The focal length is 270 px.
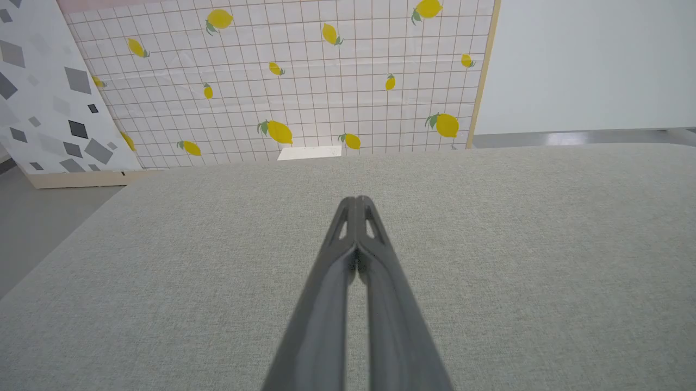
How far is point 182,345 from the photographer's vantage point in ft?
0.705

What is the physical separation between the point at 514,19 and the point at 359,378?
3.793ft

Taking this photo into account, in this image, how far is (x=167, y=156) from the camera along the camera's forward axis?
1.029 meters

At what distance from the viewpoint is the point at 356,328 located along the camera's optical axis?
21.3 centimetres

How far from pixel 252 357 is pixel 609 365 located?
0.264 m

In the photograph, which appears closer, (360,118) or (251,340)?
(251,340)

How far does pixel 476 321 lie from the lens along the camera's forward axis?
0.701ft

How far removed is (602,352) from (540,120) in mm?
1181

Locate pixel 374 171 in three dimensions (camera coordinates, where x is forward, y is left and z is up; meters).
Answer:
(0.412, -0.045, 0.023)

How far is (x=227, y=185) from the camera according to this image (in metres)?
0.413

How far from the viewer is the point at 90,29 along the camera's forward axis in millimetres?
764

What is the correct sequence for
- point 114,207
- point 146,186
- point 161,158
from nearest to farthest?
1. point 114,207
2. point 146,186
3. point 161,158

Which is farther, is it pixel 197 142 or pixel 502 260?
pixel 197 142

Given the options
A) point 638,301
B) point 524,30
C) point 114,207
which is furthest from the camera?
point 524,30

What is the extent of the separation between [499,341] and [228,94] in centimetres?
95.6

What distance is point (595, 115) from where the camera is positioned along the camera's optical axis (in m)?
1.088

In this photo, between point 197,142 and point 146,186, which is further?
point 197,142

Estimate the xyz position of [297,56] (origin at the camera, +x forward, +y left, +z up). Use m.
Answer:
(0.820, 0.147, 0.402)

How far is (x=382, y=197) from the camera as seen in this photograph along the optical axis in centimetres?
35.2

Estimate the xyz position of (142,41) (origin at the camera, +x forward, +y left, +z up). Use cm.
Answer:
(79.2, 61.9, 44.4)

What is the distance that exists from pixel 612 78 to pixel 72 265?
1624 millimetres

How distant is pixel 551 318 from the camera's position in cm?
21.0

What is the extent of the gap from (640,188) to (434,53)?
0.641 meters
